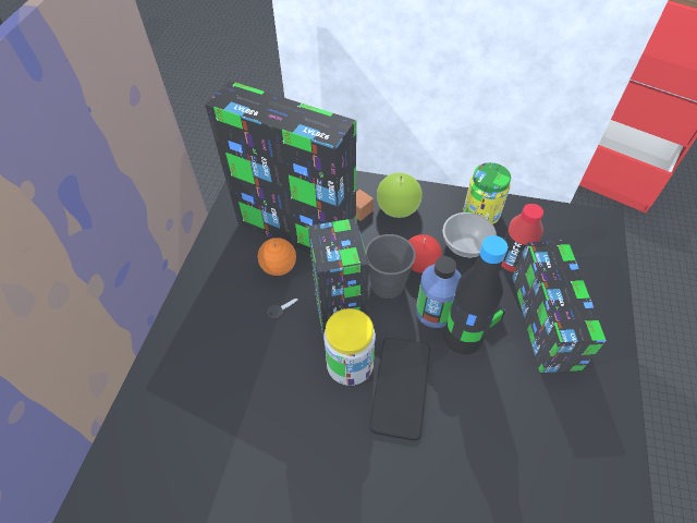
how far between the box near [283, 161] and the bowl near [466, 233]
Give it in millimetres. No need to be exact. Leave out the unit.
360
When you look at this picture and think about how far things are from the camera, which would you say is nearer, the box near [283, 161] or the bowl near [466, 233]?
box
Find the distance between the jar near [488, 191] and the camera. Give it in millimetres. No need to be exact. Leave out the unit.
876
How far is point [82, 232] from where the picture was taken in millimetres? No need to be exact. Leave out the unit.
829
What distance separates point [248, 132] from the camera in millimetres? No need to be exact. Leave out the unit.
746
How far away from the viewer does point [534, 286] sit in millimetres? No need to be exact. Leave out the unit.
786
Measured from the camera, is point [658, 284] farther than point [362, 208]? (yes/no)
Yes.
